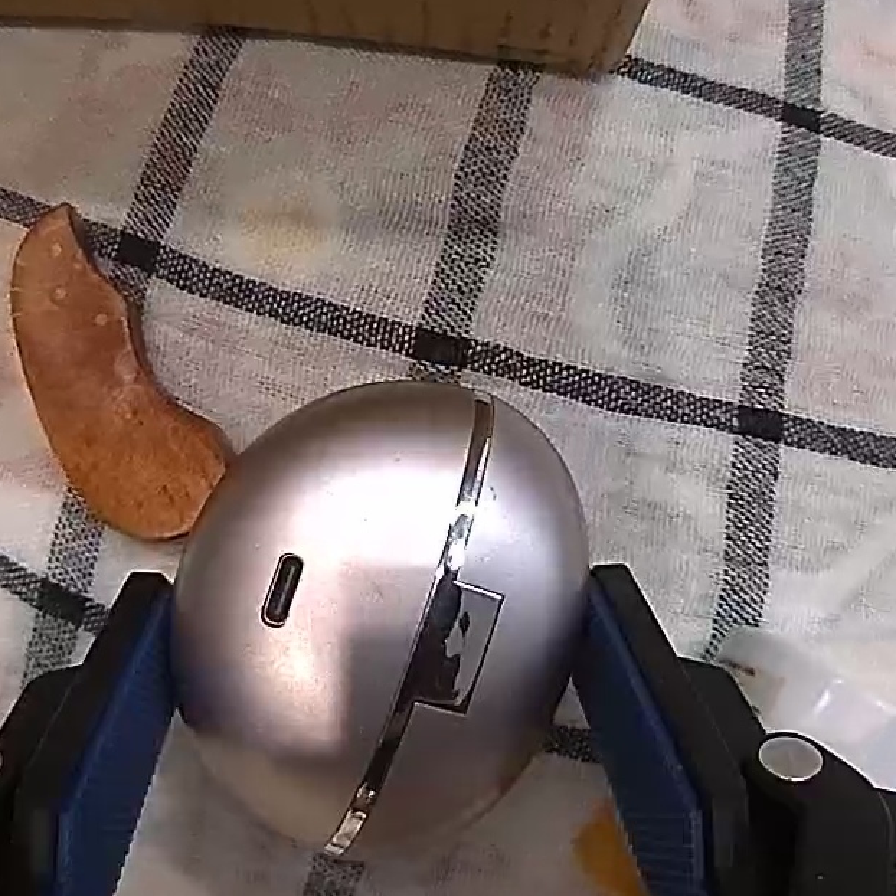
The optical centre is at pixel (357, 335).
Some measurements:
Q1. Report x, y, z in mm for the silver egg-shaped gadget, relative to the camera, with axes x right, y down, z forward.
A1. [1, 25, 98]

